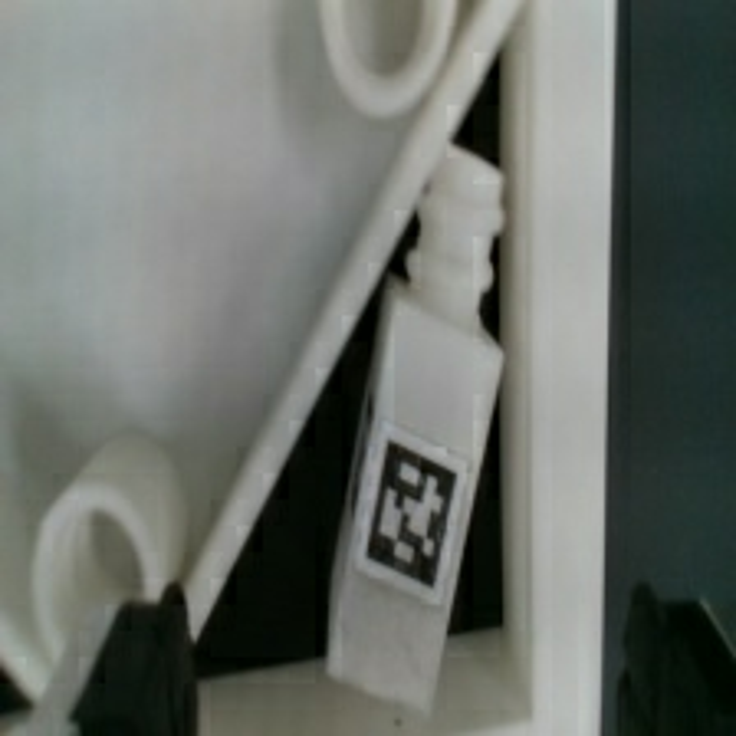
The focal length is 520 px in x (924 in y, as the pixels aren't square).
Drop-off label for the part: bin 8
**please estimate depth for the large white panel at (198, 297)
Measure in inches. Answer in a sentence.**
The camera sees the large white panel at (198, 297) at a depth of 6.2 in.

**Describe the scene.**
A white block-shaped piece with a threaded end and a black-and-white square marker lies in a gap between a slanted white panel and a white border. The panel has round, ring-like openings, and dark gripper fingers show at the bottom corners.

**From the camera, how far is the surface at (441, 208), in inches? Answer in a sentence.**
Along the camera's viewing axis, the surface at (441, 208) is 5.6 in out.

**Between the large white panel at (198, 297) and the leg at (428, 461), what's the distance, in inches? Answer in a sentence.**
Between the large white panel at (198, 297) and the leg at (428, 461), the distance is 2.9 in.

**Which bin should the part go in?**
The part should go in bin 8.

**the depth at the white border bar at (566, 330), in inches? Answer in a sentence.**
The z-distance from the camera to the white border bar at (566, 330) is 5.5 in.

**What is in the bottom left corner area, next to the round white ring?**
A dark gripper finger

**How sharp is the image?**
Somewhat blurry and low-resolution

